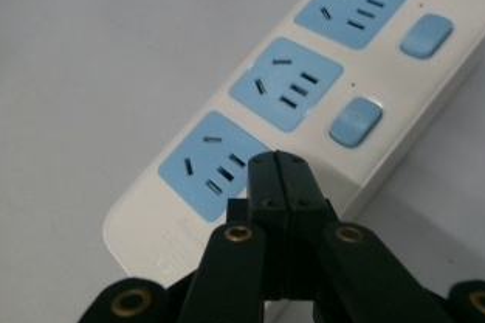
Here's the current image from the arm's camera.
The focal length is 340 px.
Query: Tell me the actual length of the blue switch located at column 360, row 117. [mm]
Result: Roughly 18 mm
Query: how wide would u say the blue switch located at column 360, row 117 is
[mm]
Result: Roughly 12 mm
